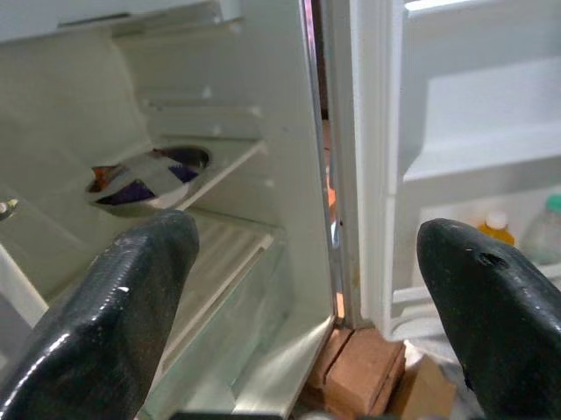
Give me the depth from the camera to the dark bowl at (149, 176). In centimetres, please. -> 44.7 centimetres
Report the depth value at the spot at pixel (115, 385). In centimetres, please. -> 6.1 centimetres
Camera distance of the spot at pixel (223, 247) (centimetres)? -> 61.7 centimetres
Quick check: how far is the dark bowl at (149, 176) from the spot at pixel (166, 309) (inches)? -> 15.7 inches
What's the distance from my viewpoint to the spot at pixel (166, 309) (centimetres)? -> 8.0 centimetres
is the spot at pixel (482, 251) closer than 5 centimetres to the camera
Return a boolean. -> false
